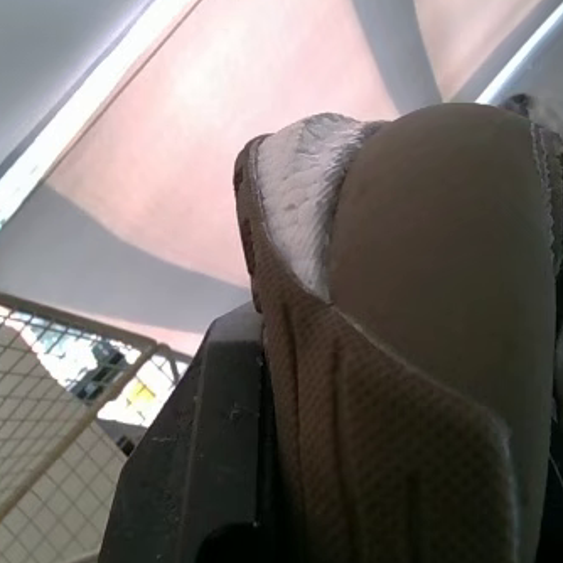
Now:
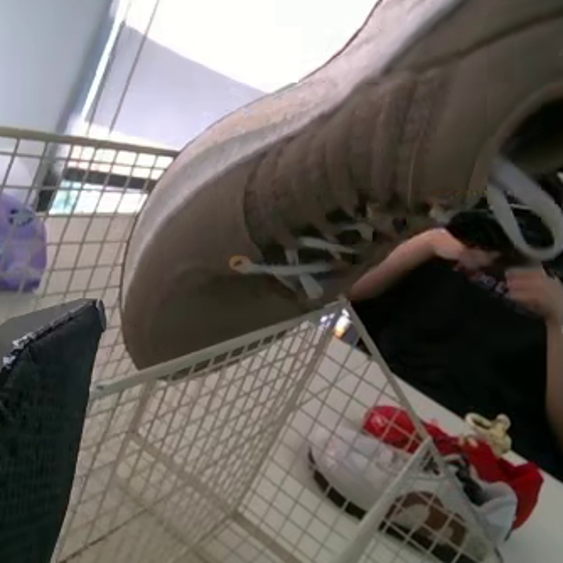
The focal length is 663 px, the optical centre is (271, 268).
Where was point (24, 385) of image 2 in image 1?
on the gripper
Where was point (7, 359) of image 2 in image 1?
on the gripper
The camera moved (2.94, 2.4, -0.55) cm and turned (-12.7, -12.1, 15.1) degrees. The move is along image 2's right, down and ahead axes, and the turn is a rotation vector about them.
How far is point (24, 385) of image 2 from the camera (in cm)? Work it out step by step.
Same point in image 1: it moves with the camera, so can't triangulate
Depth by eye ≈ 7.3 cm
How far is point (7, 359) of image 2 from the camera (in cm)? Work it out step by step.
Same point in image 1: it moves with the camera, so can't triangulate
Depth by eye ≈ 7.3 cm
